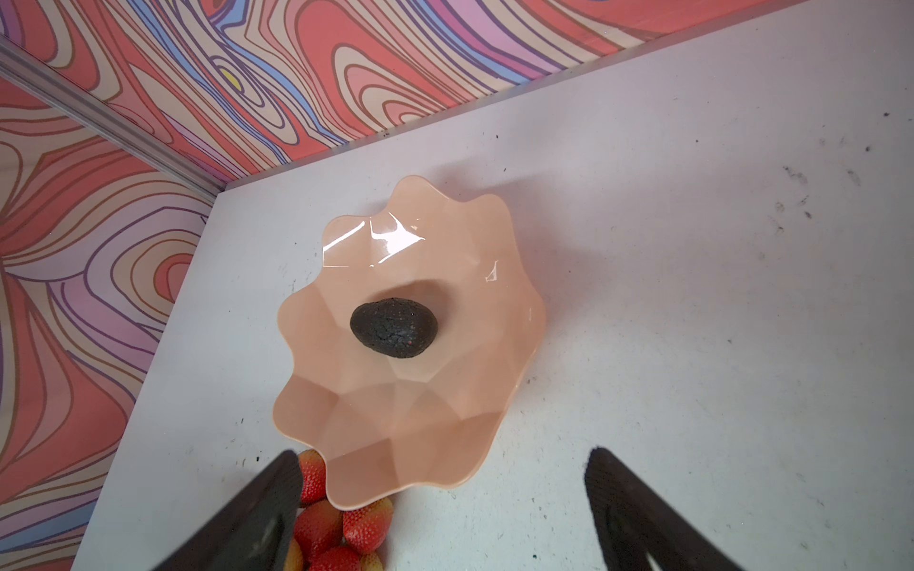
Prompt: How far in front of the end effector tip, along its axis, is the black avocado at (393, 327)?
Response: 16.9 cm

Prompt: The fruit bowl at (445, 247): nearer than 36 cm to the end effector's fingertips? (Y/N)
Response: Y

Prompt: If the gripper were to line up with the black avocado at (393, 327), would it shift left or right?
Response: left

